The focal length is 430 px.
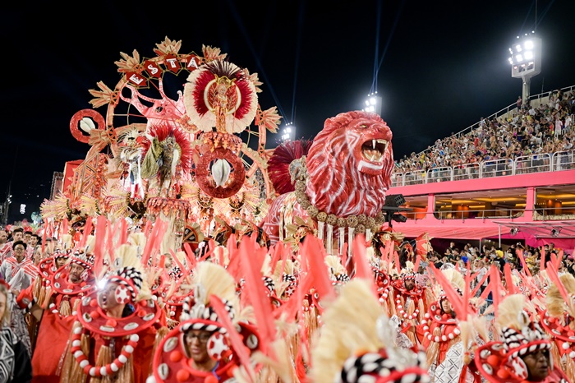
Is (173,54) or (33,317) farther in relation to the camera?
(173,54)

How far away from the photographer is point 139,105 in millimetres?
11734

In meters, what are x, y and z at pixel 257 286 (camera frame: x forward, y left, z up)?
(1.58, 0.11, -0.35)

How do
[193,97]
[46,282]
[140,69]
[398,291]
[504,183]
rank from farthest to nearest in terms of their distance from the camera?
[504,183]
[140,69]
[193,97]
[398,291]
[46,282]

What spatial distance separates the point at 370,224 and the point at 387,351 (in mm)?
4193

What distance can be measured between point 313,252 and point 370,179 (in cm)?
380

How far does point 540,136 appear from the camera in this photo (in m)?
14.3

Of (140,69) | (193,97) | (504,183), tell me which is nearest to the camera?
(193,97)

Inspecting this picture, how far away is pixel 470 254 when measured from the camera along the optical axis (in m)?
10.5

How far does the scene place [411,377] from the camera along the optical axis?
3.68 ft

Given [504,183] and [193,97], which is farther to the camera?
[504,183]

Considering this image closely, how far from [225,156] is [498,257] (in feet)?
19.8

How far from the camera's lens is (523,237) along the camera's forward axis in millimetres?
12641

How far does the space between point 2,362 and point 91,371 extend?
0.61 meters

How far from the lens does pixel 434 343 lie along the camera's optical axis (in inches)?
133

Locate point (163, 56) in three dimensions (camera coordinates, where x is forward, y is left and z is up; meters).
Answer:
(10.52, 3.01, 3.29)

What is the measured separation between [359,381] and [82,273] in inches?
129

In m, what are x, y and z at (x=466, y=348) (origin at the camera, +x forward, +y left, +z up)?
(2.27, -0.94, -0.82)

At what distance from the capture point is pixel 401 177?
18.6 metres

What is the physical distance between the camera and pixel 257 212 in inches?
381

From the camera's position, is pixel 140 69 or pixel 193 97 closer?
pixel 193 97

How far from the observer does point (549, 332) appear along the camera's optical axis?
2896 mm

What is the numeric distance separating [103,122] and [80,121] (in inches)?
23.4
